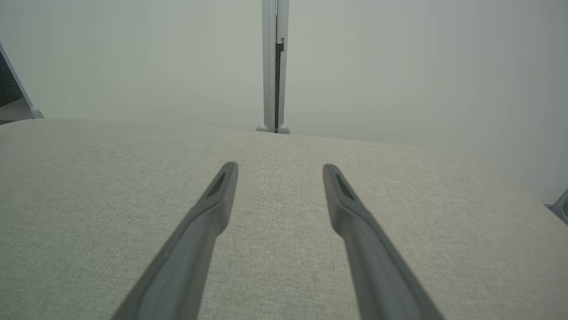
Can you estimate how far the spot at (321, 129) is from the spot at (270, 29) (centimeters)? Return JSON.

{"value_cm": 32.8}

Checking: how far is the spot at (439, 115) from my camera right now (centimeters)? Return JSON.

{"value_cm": 62.5}

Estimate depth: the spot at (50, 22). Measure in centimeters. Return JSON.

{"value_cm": 64.3}

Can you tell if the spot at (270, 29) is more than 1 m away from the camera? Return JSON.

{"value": false}

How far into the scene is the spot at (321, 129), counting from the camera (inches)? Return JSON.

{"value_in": 28.1}

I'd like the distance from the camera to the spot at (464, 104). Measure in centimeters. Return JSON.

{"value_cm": 59.7}

